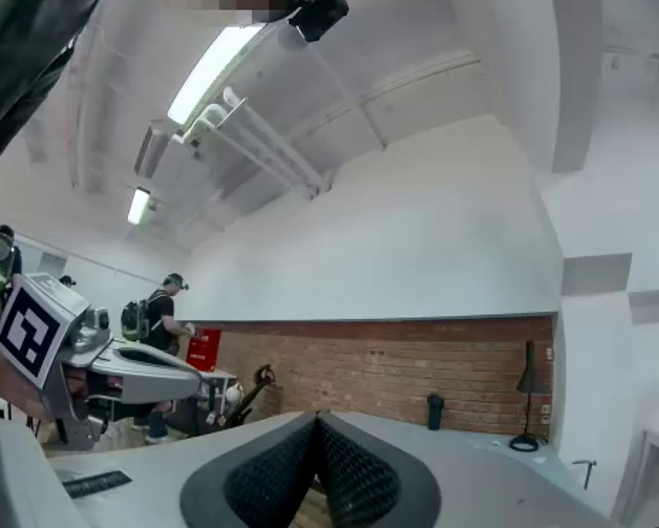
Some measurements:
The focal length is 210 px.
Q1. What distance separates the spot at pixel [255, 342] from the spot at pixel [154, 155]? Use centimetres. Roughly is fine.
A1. 238 centimetres.

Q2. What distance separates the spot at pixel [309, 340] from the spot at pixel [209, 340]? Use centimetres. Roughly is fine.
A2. 132 centimetres.

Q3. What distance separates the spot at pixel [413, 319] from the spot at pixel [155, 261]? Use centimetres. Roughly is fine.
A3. 443 centimetres.

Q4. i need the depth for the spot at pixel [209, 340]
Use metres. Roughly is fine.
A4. 2.16 metres.

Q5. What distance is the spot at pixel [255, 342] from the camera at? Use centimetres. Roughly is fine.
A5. 211 centimetres.

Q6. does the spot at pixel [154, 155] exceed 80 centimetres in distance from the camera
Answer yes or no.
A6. Yes.

